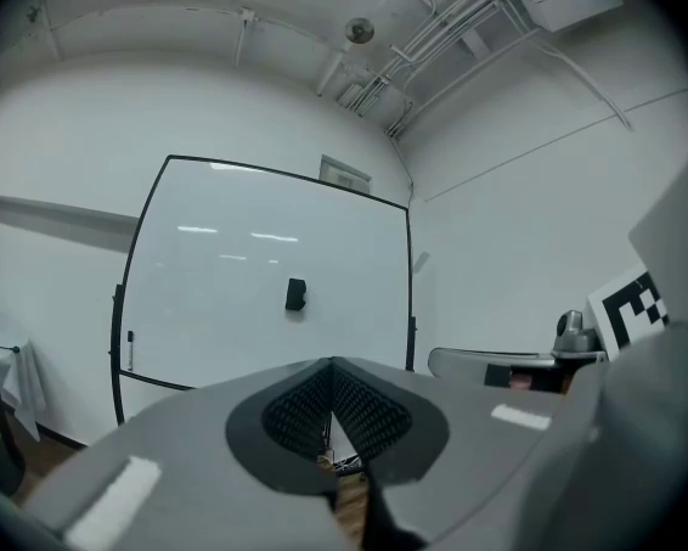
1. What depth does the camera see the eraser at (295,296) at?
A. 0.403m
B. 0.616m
B. 0.616m
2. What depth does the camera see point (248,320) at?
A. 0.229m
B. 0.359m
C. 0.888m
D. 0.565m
D. 0.565m
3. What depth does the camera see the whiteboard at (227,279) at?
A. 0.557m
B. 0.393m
A. 0.557m
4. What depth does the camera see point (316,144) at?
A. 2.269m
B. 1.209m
B. 1.209m
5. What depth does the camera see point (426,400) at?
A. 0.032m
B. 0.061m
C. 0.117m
B. 0.061m
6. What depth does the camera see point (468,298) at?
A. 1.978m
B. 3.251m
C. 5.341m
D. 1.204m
D. 1.204m
